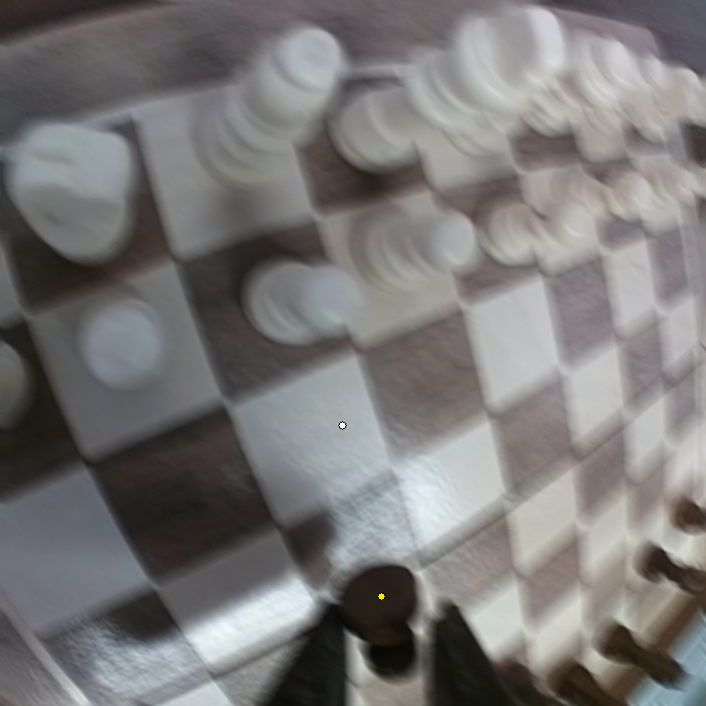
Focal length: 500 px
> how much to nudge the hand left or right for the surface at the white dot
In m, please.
left: 0.011
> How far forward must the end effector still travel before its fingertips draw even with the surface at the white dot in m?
0.030
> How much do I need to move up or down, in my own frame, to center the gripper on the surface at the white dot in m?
up: 0.031
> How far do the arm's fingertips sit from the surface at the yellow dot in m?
0.013
